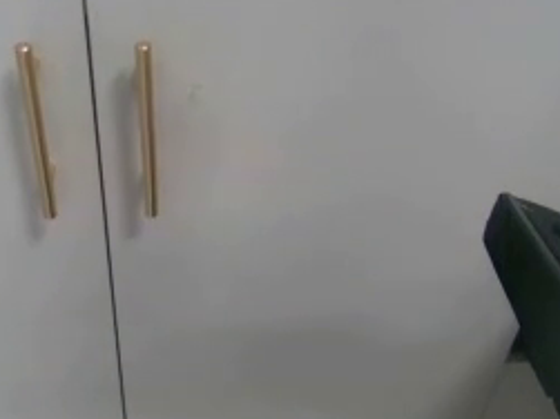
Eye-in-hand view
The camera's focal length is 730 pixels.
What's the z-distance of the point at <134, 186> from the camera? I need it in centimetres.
That's 51.3 cm.
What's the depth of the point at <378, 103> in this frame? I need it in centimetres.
Its depth is about 50.2 cm.
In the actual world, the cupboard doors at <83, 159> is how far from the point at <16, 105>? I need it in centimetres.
It's about 5.9 cm.
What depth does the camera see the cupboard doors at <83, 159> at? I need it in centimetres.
The camera is 49.2 cm from the cupboard doors at <83, 159>.
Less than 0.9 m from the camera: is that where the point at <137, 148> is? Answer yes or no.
yes
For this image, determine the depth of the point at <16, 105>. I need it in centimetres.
That's 45.7 cm.
